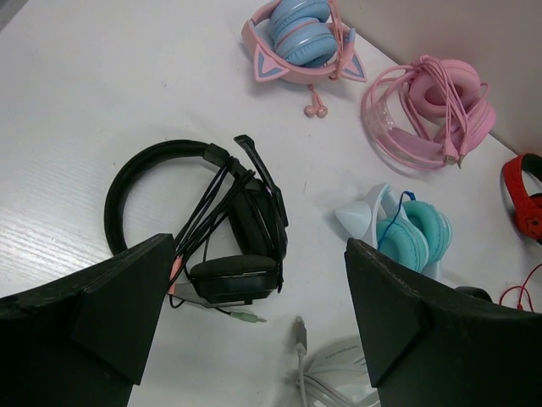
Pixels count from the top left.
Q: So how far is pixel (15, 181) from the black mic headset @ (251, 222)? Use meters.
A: 0.222m
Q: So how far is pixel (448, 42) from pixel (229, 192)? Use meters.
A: 0.461m
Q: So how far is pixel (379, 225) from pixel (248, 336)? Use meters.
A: 0.208m
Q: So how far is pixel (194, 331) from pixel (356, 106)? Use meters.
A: 0.404m
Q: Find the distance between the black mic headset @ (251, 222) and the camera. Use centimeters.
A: 32.9cm
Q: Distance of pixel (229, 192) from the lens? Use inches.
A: 13.3in
